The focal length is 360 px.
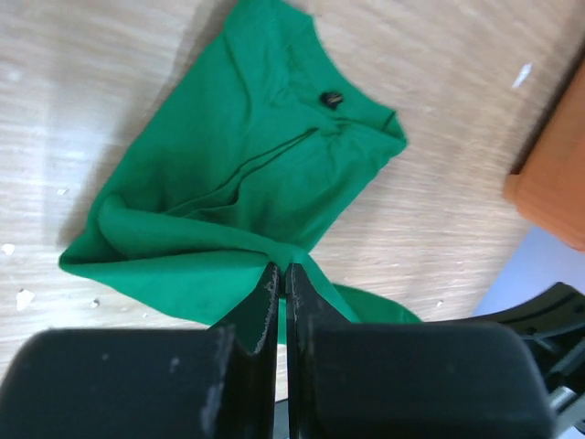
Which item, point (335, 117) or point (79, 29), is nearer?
point (79, 29)

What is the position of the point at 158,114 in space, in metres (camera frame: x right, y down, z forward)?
(-0.089, -0.071, 0.236)

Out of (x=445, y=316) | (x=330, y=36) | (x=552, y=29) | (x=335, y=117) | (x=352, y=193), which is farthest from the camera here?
(x=445, y=316)

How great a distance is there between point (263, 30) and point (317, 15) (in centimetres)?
4.7

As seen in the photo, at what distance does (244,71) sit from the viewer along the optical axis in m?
0.246

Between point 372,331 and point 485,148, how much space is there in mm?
492

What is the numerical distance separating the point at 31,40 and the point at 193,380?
9.06 inches

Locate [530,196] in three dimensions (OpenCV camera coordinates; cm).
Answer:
(32.9, -3.5, 49.3)

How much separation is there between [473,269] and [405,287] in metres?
0.180

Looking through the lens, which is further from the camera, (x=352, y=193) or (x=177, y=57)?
(x=352, y=193)

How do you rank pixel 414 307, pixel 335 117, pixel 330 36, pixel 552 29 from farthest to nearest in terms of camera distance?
pixel 414 307
pixel 552 29
pixel 335 117
pixel 330 36

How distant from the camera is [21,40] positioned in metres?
0.185

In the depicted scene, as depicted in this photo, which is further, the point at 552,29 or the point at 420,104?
the point at 552,29

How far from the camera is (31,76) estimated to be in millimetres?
194

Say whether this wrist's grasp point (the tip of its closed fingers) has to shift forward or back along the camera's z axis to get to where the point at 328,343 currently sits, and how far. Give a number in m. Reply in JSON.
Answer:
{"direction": "back", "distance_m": 0.116}

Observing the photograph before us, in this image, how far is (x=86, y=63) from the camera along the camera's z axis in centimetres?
20.4

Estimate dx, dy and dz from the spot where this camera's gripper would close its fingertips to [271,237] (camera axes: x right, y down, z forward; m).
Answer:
(-0.016, -0.004, 0.177)

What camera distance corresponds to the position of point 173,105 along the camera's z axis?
0.236m

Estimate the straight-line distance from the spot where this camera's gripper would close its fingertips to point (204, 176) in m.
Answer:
0.145

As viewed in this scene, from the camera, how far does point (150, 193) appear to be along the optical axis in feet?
0.833

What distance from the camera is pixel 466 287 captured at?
2.148 ft

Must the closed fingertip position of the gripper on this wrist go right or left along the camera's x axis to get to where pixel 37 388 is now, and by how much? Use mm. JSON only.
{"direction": "left", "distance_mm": 18}

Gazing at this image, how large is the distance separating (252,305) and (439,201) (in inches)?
16.48

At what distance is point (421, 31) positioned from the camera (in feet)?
1.015

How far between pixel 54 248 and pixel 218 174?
0.126 metres

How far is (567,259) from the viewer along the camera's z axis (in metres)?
0.651

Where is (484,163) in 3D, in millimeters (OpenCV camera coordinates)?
(252, -77, 469)
